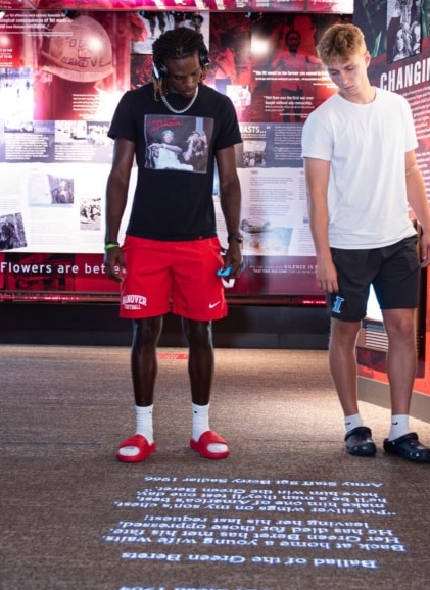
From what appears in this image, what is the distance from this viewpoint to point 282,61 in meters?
8.25

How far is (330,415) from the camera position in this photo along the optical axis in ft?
14.7

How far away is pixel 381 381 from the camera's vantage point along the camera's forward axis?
4.94 m

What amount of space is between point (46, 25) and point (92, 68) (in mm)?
559

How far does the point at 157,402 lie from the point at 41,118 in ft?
14.0

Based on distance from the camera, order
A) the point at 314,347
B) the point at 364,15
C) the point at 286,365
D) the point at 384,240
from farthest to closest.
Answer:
the point at 314,347, the point at 286,365, the point at 364,15, the point at 384,240

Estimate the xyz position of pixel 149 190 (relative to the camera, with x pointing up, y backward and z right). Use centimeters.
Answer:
(36, -333, -23)

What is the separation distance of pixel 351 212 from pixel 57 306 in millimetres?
5164

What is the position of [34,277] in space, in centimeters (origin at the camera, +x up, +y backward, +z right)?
(15, -834, -158)

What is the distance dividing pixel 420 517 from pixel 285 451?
3.17ft

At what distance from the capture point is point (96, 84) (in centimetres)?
830

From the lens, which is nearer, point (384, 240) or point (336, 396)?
point (384, 240)

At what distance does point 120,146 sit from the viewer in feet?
10.9

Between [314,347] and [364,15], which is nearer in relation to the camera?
[364,15]

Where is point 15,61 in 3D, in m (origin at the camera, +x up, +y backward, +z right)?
(2.02, -8.32, -1.72)

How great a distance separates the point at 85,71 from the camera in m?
8.29

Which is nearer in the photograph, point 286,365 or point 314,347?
point 286,365

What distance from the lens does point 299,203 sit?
824 centimetres

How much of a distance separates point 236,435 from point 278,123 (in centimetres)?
486

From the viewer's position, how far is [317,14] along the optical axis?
8.25 metres

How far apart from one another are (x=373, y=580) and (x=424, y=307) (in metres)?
2.62

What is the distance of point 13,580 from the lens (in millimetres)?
2061

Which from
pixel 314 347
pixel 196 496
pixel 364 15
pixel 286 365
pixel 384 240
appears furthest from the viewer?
pixel 314 347
